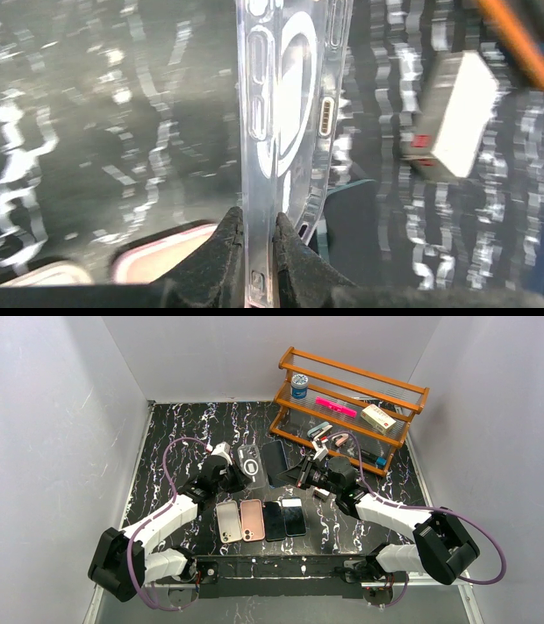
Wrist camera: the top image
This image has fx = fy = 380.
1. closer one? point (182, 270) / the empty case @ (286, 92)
Point (182, 270).
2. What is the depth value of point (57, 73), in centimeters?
Around 19.6 cm.
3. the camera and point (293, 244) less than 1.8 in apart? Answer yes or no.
No.
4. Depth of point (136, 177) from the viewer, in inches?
Around 8.7 in.
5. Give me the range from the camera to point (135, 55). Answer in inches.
Around 8.6 in.
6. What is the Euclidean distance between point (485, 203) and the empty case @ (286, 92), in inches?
Around 16.3 in.
